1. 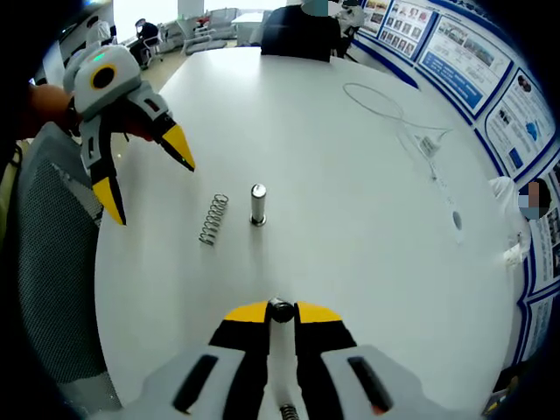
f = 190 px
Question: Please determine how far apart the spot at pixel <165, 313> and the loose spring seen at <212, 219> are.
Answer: about 113 millimeters

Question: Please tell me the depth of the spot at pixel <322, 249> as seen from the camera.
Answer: about 188 millimeters

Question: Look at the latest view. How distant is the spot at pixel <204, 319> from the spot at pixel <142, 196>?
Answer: about 164 millimeters

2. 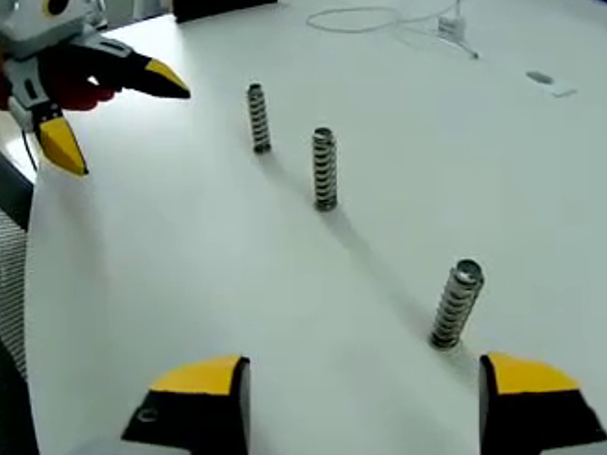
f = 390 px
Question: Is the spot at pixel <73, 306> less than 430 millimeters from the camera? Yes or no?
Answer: yes

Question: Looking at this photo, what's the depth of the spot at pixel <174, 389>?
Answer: about 91 millimeters

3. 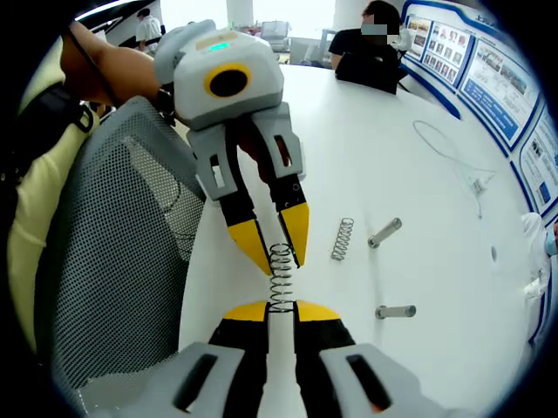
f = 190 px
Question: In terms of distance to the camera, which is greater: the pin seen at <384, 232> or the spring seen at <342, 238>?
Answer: the spring

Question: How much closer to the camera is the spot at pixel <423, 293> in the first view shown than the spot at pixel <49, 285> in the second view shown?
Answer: 50 millimeters

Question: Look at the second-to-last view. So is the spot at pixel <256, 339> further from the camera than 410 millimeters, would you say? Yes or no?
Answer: no

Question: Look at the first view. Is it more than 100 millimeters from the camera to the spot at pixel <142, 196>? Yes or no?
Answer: yes

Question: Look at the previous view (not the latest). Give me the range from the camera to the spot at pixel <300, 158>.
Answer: about 314 millimeters

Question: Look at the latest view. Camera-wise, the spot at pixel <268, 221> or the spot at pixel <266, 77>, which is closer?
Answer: the spot at pixel <266, 77>

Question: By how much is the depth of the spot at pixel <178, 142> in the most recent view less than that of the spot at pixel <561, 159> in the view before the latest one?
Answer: 97 millimeters

